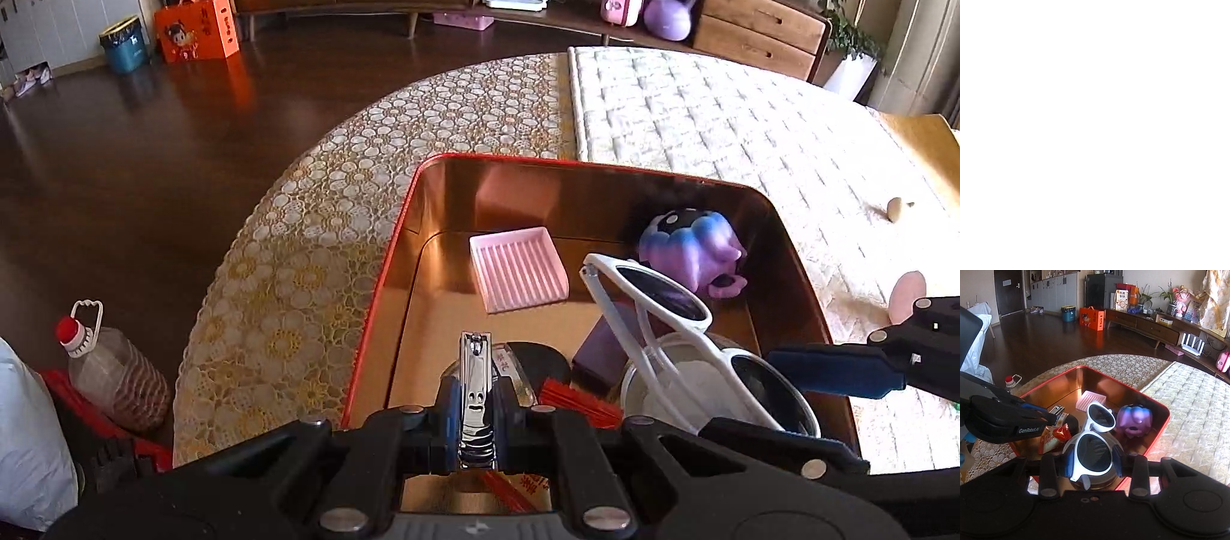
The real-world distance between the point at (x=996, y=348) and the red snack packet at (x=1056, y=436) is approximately 90.0 inches.
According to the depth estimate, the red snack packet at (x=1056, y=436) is 7.9 inches from the camera.
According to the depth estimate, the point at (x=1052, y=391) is 10.3 inches from the camera.
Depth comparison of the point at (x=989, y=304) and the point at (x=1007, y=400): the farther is the point at (x=989, y=304).
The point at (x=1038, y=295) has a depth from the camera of 125.2 inches.
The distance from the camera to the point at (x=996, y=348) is 71.2 inches.
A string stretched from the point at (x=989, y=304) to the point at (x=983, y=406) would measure 166.0 inches.
